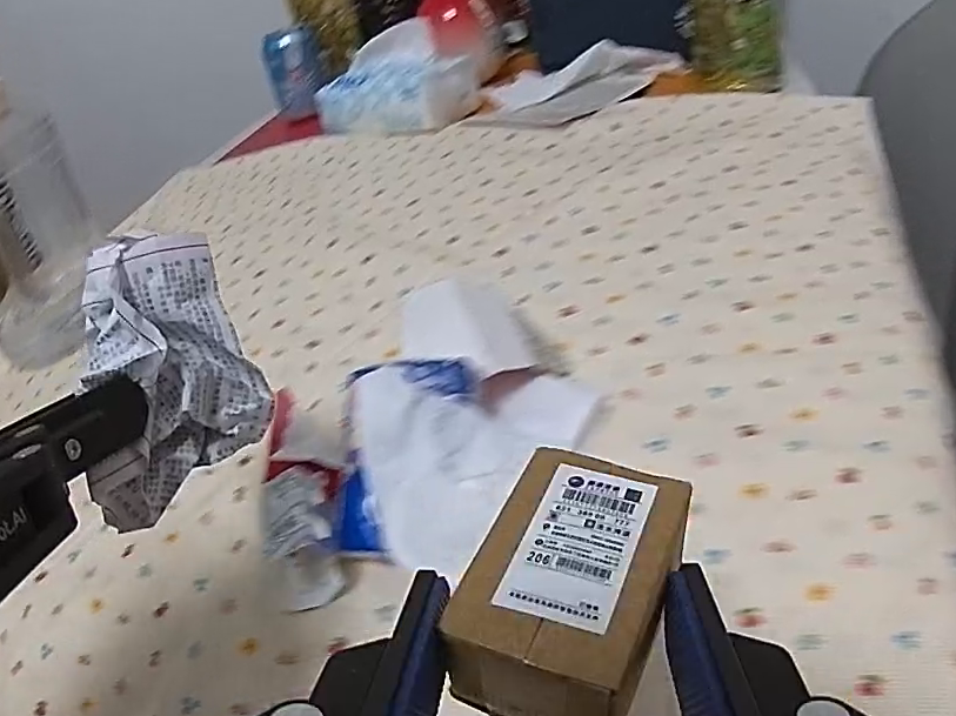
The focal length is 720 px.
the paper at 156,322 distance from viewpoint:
19 centimeters.
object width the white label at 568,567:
2 centimeters.
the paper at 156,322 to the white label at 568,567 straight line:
15 centimeters.
